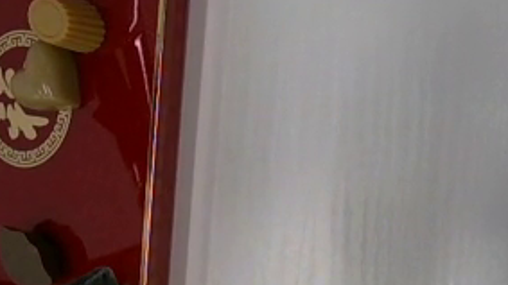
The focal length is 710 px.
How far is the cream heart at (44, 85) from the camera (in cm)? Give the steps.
Real span ≈ 2.4 cm
Endpoints: (44, 43), (44, 108)
Span in pixels = 108 - 43 = 65 px
Distance from the camera = focal length × real span / span in pixels = 710 × 2.4 / 65 = 26.2 cm
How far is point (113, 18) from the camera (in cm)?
25.9
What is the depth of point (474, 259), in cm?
21.0
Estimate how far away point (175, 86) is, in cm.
24.4
